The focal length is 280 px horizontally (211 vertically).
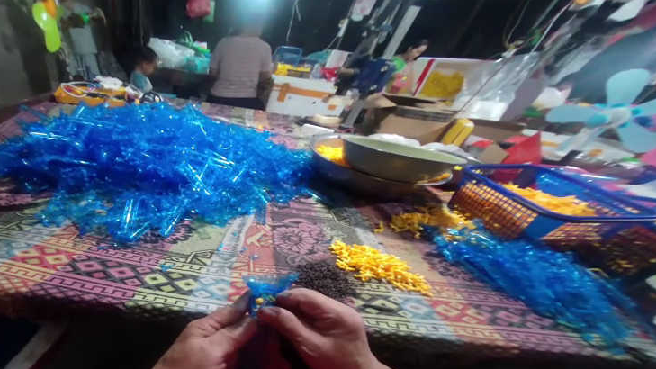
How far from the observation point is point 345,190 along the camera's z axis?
800mm

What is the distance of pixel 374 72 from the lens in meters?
1.229

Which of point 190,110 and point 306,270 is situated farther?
point 190,110

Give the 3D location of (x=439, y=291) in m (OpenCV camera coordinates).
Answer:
(0.169, 0.225, 0.500)

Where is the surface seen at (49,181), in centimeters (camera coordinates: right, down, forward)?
(-50.3, -2.7, 41.2)

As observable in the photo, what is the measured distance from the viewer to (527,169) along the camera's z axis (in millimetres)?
900

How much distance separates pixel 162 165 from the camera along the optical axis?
1.645ft

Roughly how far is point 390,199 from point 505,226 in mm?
224

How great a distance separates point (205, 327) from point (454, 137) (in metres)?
1.337

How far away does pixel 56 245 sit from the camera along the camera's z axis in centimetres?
29.3

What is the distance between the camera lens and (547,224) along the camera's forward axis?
67.5 centimetres

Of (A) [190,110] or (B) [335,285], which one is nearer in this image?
(B) [335,285]

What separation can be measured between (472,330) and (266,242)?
1.056 ft

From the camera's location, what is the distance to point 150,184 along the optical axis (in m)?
0.493

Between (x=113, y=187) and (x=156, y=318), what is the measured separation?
0.352 m

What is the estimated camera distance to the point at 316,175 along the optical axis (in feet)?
2.591

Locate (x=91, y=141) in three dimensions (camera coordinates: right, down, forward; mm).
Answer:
(-434, -125, 466)

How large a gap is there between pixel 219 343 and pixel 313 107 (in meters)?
2.496

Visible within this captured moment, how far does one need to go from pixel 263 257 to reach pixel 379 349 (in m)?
0.225

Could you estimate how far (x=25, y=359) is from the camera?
21.1 centimetres
